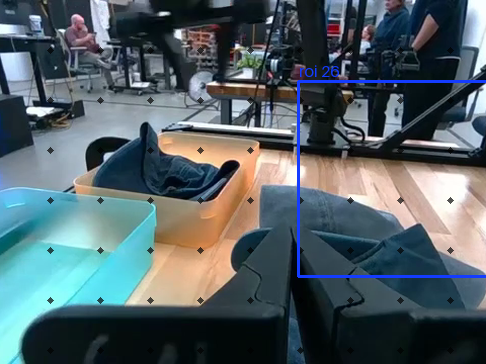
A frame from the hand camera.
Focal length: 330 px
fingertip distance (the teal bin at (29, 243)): 40.8 centimetres
